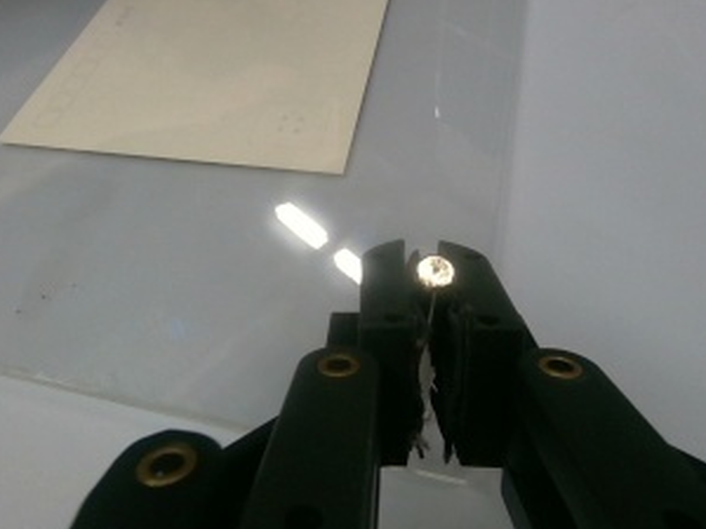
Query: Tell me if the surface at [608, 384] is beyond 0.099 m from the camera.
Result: no
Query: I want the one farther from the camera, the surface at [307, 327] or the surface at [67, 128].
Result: the surface at [67, 128]
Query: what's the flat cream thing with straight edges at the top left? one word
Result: paper
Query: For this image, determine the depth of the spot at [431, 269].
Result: about 0.096 m
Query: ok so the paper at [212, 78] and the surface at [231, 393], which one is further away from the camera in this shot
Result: the paper at [212, 78]
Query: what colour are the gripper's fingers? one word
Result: black
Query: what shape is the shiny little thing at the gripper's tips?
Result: small and round
